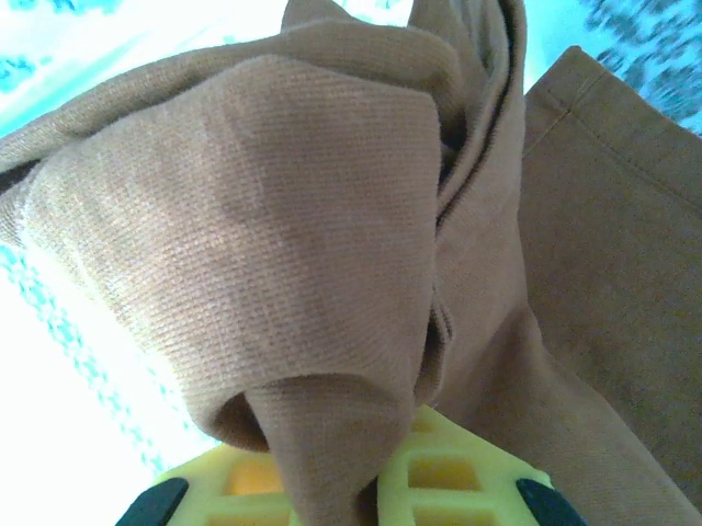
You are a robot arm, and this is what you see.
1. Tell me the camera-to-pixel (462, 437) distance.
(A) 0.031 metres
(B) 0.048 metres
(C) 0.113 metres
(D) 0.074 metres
(D)
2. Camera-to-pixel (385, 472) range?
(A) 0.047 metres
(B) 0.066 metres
(B)
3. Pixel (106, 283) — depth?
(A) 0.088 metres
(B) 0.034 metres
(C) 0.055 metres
(C)
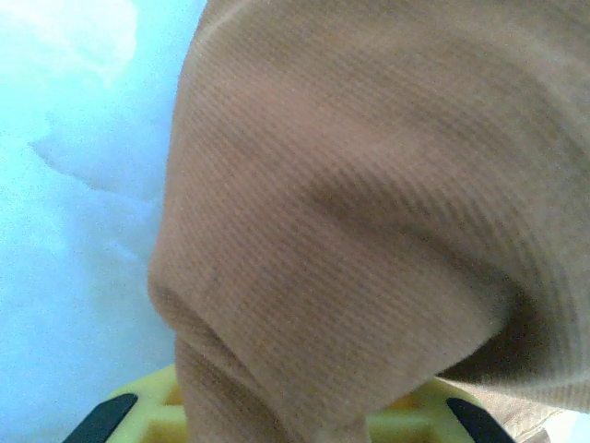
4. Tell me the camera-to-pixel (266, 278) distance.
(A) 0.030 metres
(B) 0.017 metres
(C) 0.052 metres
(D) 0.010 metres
(C)
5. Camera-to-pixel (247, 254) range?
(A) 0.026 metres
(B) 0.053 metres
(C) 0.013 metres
(B)
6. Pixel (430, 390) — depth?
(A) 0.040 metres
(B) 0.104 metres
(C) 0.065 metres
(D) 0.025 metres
(C)
